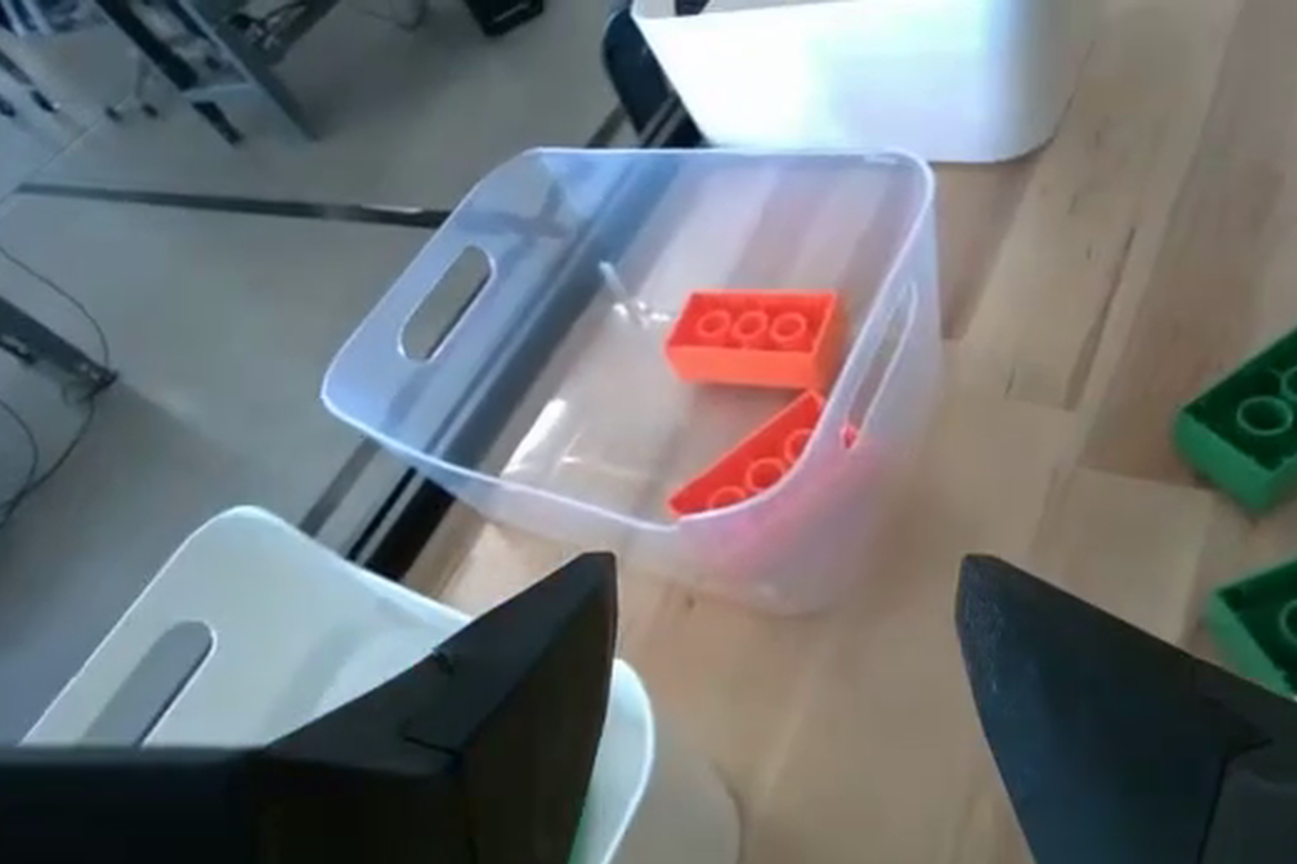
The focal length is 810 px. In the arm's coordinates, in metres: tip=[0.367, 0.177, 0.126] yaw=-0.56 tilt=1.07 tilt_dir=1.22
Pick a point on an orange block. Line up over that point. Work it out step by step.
Orange block: pixel (758, 337)
Spot straight below the gripper: (959, 838)
Gap right in the picture ≈ -0.040 m
Gap up in the picture ≈ 0.175 m
Picture right, in the arm's axes = (cos(yaw), sin(yaw)) = (cos(-0.56), sin(-0.56)) = (0.847, -0.531)
Picture up, in the arm's axes = (-sin(yaw), cos(yaw)) = (0.531, 0.847)
Move = gap right × picture right + gap up × picture up = -0.040 × (0.847, -0.531) + 0.175 × (0.531, 0.847) = (0.059, 0.169) m
Target = tip + move = (0.367, 0.177) + (0.059, 0.169) = (0.426, 0.346) m
Distance to move = √(0.059² + 0.169²) = 0.179 m
Lined up before the move (within 0.02 m)? 0.179 ≥ 0.02, so no
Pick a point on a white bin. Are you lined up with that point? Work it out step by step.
White bin: pixel (934, 78)
Spot straight below the gripper: (959, 838)
Gap right in the picture ≈ 0.049 m (measured parallel to the ground, though from here the point appears left of the landing spot)
Gap up in the picture ≈ 0.269 m
Picture right, in the arm's axes = (cos(yaw), sin(yaw)) = (cos(-0.56), sin(-0.56)) = (0.847, -0.531)
Picture up, in the arm's axes = (-sin(yaw), cos(yaw)) = (0.531, 0.847)
Move = gap right × picture right + gap up × picture up = 0.049 × (0.847, -0.531) + 0.269 × (0.531, 0.847) = (0.184, 0.202) m
Target = tip + move = (0.367, 0.177) + (0.184, 0.202) = (0.551, 0.379) m
Distance to move = √(0.184² + 0.202²) = 0.273 m
Lined up (within 0.02 m)? 0.273 ≥ 0.02, so no
